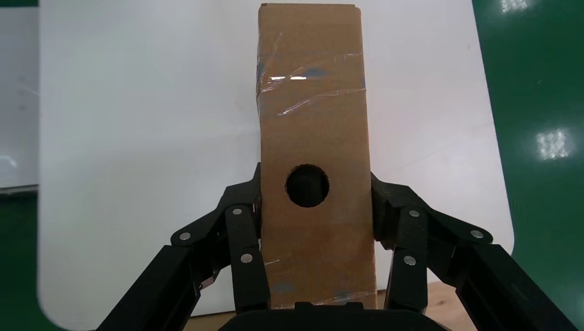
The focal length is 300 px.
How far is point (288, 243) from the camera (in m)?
0.134
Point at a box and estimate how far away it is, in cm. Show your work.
Location: (317, 227)
Opposite edges: (261, 159), (369, 153)
Span in the image = sqrt((369 - 261)^2 + (159 - 153)^2) = 108 px
Real span: about 5.0 cm
Distance = focal length * real span / span in the image = 300 * 5.0 / 108 = 13.9 cm
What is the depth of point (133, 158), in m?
0.358
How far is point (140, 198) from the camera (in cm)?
35.3
